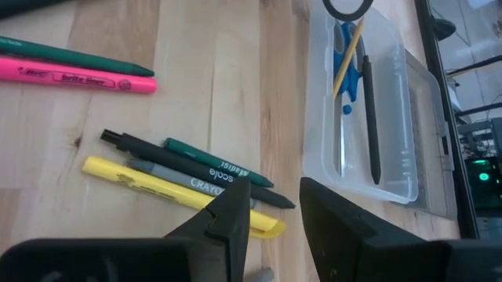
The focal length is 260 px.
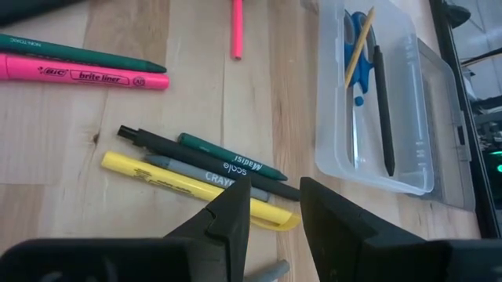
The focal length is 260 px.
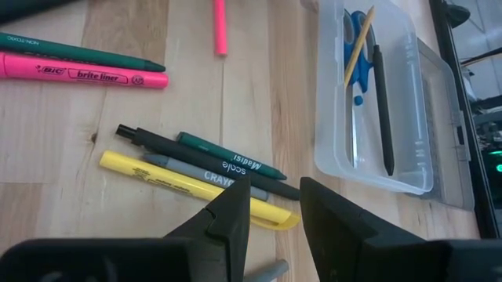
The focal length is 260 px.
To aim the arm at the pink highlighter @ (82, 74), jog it 10.0 cm left and 4.3 cm up.
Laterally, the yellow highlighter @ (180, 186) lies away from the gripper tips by 5.3 cm left.
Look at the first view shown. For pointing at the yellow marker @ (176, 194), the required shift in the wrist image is down.
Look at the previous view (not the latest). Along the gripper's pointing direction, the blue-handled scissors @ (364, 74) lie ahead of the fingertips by 18.6 cm.
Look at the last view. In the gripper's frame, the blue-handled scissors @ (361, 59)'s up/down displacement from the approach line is 4.3 cm up.
